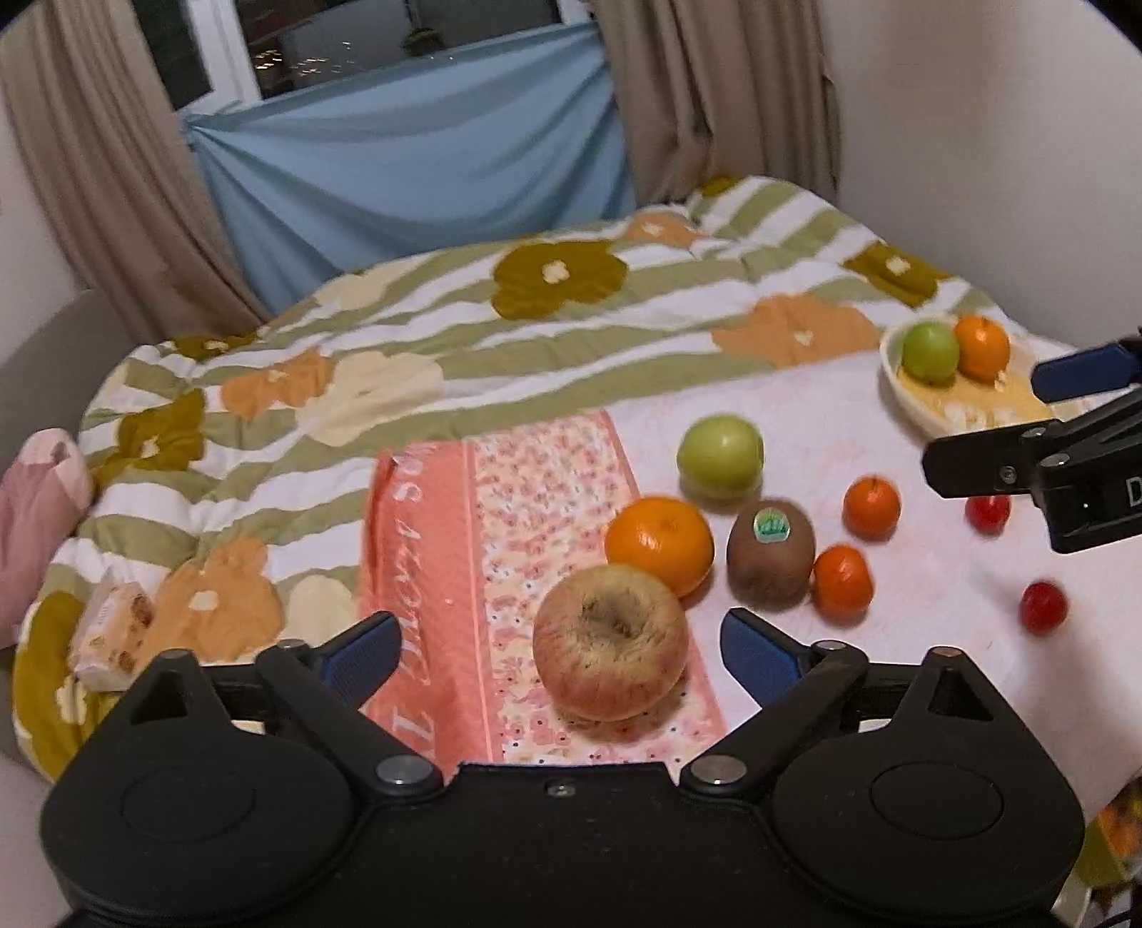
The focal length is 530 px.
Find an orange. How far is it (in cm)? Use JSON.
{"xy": [660, 536], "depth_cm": 27.4}
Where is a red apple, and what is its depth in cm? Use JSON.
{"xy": [612, 632], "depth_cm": 22.2}
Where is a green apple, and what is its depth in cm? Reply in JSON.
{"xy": [723, 452], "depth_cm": 30.8}
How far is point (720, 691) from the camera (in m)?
0.250
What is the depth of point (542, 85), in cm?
115.4
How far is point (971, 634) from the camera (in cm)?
23.1
